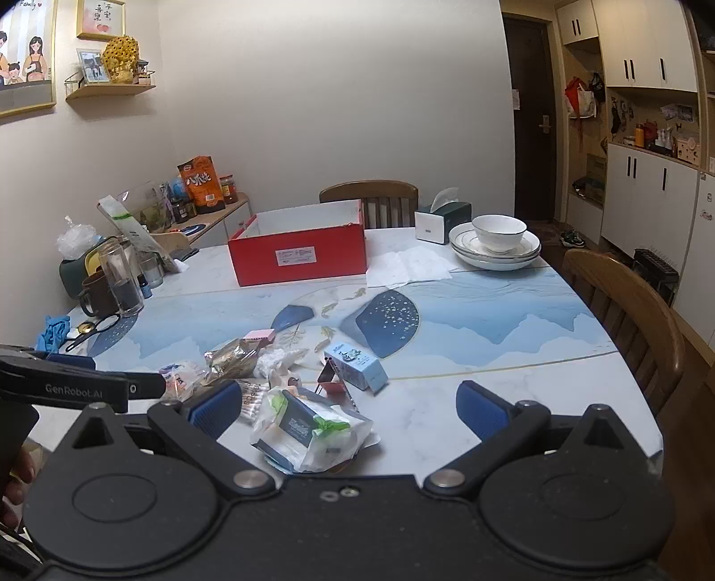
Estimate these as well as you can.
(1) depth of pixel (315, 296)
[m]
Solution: ~0.631 meters
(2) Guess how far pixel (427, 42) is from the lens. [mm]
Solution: ~1085 millimeters
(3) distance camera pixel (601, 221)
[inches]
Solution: ~83.1 inches
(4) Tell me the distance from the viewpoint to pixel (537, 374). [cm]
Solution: ~38.0 centimeters
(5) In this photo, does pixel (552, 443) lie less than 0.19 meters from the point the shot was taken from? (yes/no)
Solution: yes
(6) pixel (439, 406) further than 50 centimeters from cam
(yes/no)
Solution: no
